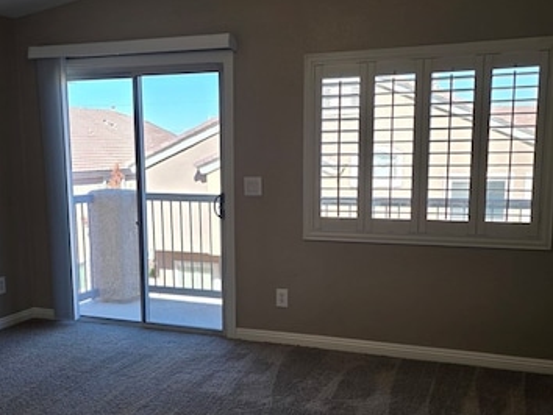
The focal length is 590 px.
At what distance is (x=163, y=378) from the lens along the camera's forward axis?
140 inches

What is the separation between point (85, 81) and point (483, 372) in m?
3.62

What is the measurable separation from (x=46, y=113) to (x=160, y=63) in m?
1.06

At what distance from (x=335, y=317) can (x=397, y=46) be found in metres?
1.84

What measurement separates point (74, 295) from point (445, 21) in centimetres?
343

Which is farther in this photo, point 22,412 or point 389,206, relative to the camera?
point 389,206

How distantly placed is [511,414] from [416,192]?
1.43m

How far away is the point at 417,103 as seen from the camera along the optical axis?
380cm

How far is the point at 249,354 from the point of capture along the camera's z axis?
3.99 metres

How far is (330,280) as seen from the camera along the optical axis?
13.5 ft

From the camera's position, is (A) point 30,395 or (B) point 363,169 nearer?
(A) point 30,395

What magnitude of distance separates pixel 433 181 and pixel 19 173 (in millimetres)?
3265

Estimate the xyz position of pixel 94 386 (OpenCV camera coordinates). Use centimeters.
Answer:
(-109, 107, 341)

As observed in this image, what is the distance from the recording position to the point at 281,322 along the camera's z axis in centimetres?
425

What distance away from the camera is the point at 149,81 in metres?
4.49

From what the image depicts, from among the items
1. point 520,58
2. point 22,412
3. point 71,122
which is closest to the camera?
point 22,412

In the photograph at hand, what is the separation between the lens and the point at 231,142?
166 inches

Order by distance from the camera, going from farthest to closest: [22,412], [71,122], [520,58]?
[71,122] > [520,58] > [22,412]

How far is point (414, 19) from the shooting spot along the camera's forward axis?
380cm

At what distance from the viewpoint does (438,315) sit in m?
3.88

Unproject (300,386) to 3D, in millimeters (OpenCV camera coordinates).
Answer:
(142, 1066, 3448)

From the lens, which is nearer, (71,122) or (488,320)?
(488,320)

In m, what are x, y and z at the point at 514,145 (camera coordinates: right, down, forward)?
(1.41, -0.36, 3.63)
